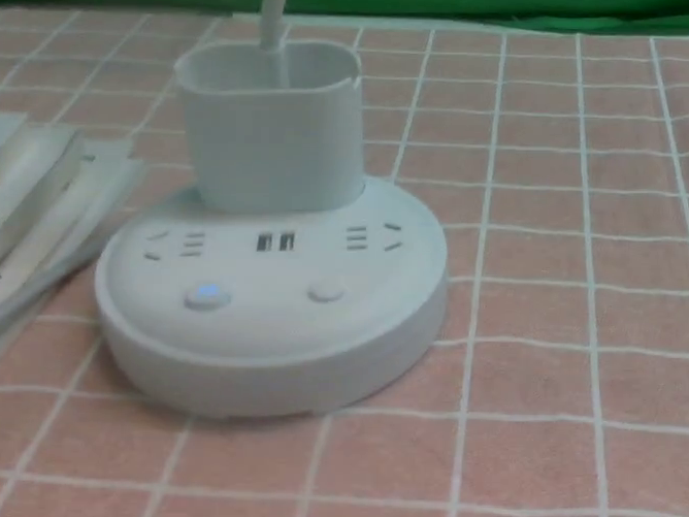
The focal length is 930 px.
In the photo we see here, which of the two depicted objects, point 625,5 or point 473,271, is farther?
point 625,5

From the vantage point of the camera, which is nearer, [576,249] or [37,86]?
[576,249]

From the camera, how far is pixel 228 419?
1.117 feet

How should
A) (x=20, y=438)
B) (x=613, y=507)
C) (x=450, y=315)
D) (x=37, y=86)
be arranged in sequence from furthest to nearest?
(x=37, y=86), (x=450, y=315), (x=20, y=438), (x=613, y=507)

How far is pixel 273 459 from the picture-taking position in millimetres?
324

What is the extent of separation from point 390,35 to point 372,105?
0.098 m

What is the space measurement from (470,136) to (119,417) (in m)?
0.239

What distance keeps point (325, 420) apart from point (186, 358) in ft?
0.172

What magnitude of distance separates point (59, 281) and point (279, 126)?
0.117 metres

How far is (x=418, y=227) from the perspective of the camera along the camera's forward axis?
0.380 meters

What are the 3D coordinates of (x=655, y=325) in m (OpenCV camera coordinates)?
(0.124, 0.027, 0.362)

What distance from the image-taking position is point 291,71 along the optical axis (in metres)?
0.385

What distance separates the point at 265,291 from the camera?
34.9cm

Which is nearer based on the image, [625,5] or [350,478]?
[350,478]

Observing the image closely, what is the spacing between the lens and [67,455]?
0.333 m

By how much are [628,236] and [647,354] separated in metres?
0.079

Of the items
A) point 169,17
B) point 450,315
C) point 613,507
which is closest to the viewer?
point 613,507

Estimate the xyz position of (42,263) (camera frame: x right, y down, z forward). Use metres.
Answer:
(-0.125, 0.002, 0.418)

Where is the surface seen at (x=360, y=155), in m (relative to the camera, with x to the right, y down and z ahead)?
(0.007, -0.043, 0.389)

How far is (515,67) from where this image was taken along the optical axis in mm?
559

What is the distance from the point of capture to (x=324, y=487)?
31.2cm

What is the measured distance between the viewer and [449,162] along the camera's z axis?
1.552ft

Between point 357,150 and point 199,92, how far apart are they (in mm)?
65
